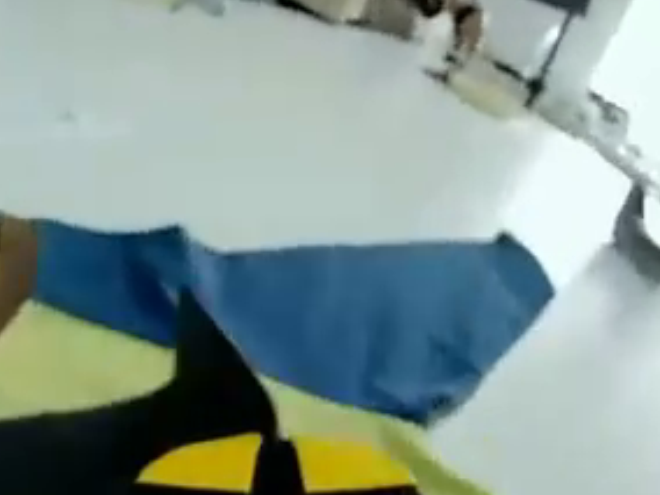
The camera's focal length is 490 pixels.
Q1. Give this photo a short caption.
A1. Gripper above fabric on a white surface

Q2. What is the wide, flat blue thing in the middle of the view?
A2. It is a piece of blue fabric.

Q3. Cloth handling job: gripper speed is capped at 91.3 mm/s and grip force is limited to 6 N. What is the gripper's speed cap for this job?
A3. The gripper's speed is capped at 91.3 mm/s.

Q4. How far does the camera sit from the blue sleeve at (331,312) (millimeters)?
A4. about 274 mm

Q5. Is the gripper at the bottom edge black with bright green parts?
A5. No, its bright parts are yellow.

